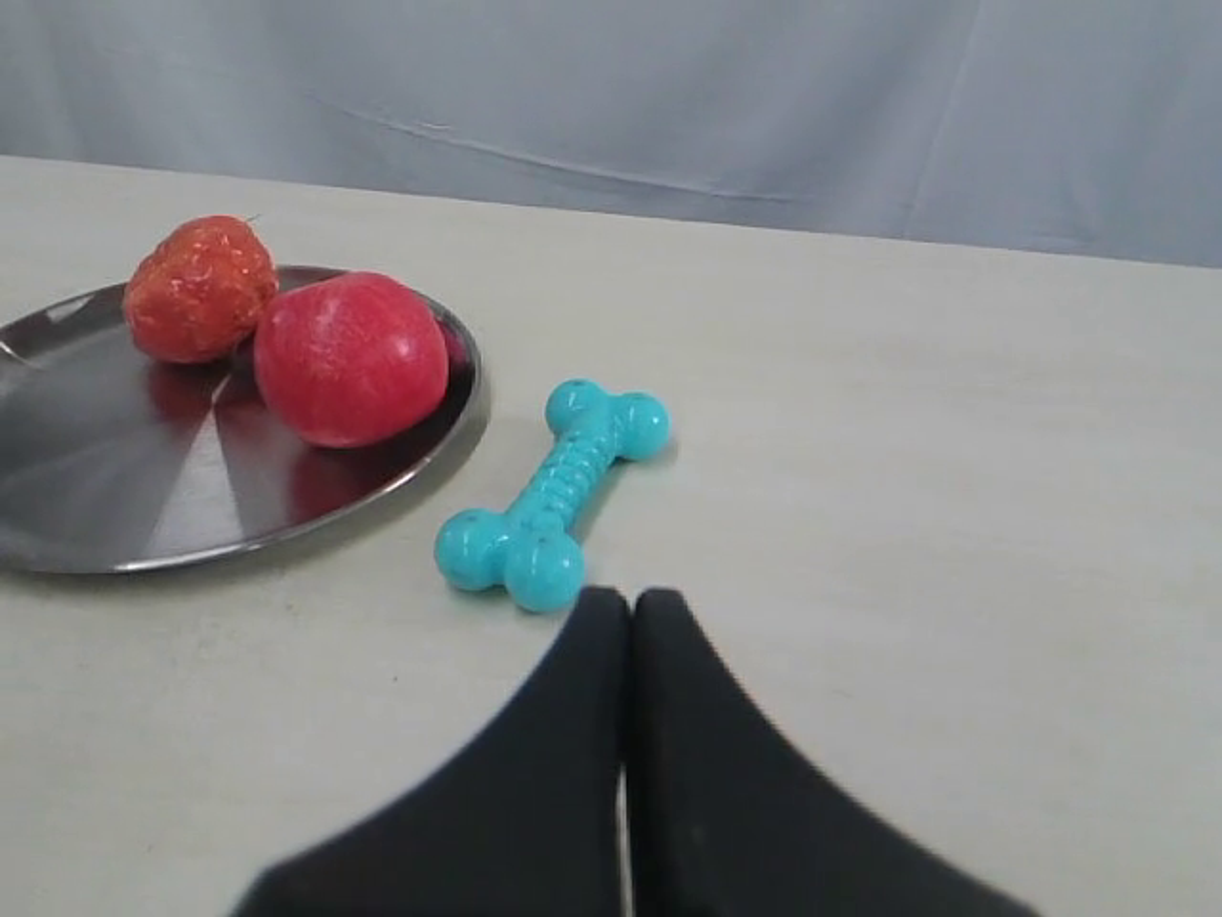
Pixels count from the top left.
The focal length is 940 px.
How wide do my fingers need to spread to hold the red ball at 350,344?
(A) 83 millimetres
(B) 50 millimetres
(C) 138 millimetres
A

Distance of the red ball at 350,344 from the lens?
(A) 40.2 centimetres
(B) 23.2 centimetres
A

